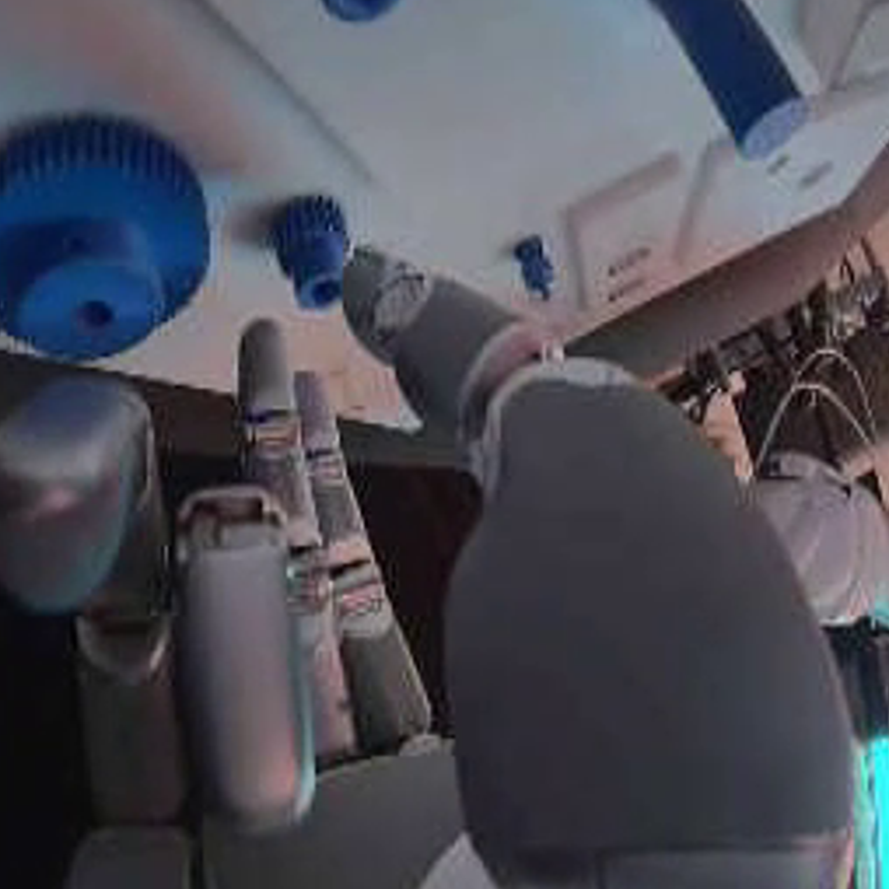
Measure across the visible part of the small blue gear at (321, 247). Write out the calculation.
True span ≈ 2.1 cm
Endpoints: (280, 268), (349, 234)
Apparent span = √((349 - 280)² + (268 - 234)²) = 77 px
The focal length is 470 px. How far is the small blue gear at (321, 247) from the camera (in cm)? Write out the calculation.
Depth = focal length · true span / apparent span = 470 · 2.1 / 77 = 12.8 cm
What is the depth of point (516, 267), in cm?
20.7
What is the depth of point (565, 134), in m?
0.13
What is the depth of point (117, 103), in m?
0.07
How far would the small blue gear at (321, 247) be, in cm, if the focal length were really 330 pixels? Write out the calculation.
Depth = focal length · true span / apparent span = 330 · 2.1 / 77 = 9.0 cm
